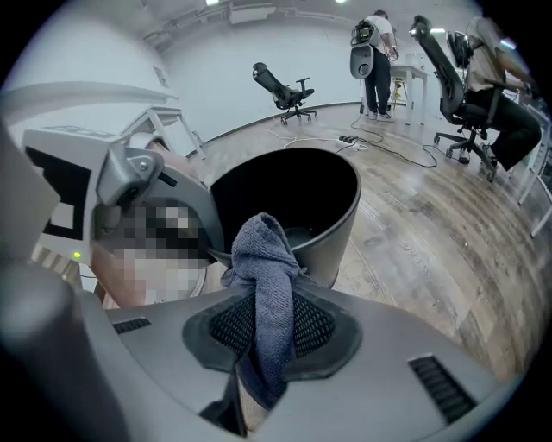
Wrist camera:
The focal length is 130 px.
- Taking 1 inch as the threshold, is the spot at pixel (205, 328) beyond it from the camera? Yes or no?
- yes
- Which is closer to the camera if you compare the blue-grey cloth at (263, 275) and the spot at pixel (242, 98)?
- the blue-grey cloth at (263, 275)
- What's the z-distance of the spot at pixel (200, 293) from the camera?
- ~13.5 inches
